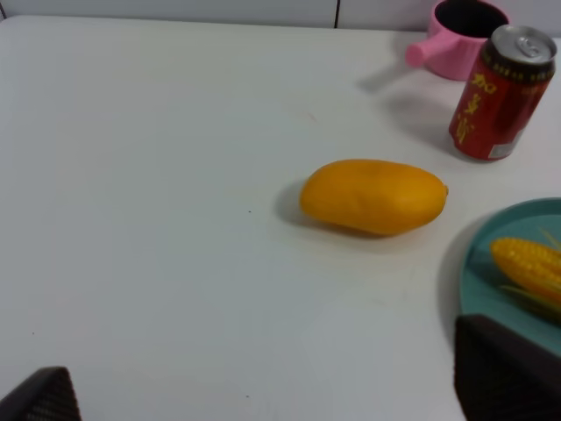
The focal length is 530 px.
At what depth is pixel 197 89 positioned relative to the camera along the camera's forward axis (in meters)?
0.608

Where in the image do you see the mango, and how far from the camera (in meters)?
[374, 196], 0.438 meters

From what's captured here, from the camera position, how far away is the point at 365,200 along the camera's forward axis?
1.439ft

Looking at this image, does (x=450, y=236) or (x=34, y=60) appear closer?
(x=450, y=236)

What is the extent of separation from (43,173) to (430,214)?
0.358 m

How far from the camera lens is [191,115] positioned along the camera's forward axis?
57.7 centimetres

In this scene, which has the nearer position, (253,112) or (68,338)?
(68,338)

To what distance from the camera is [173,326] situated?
0.409 metres

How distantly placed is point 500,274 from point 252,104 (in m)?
0.313

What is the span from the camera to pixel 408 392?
0.385m

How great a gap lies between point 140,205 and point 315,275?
173 mm

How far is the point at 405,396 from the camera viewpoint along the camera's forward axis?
383mm

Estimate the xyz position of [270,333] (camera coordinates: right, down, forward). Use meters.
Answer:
(-0.011, 0.092, 0.410)

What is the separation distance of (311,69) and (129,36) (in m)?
0.234

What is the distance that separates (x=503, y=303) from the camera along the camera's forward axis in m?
0.433

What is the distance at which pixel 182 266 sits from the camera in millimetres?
447

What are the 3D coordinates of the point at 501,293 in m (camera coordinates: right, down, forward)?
(0.177, 0.065, 0.438)

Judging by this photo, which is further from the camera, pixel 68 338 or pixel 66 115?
pixel 66 115
